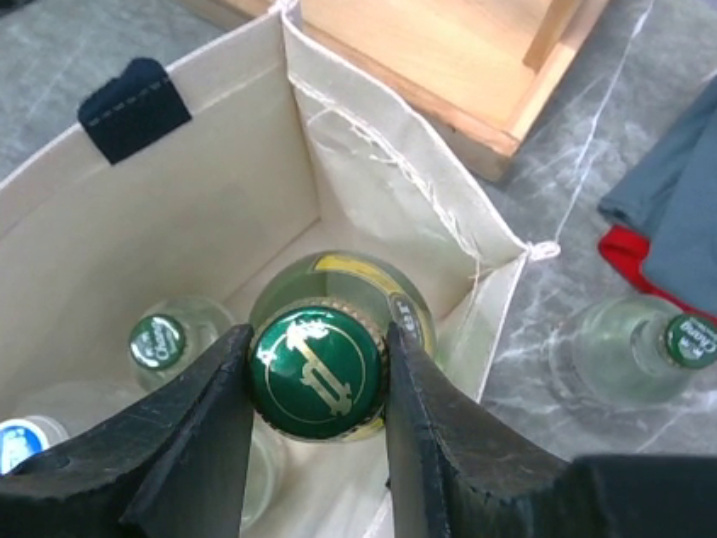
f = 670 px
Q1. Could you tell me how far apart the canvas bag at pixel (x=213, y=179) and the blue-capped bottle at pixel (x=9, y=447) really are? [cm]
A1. 15.1

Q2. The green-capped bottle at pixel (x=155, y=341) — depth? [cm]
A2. 31.6

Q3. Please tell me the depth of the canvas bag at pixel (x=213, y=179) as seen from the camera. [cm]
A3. 33.2

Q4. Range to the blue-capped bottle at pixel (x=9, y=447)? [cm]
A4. 26.8

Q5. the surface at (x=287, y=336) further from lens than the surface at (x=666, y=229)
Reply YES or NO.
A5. NO.

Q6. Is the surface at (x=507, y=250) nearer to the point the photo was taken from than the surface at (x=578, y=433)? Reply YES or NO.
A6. YES.

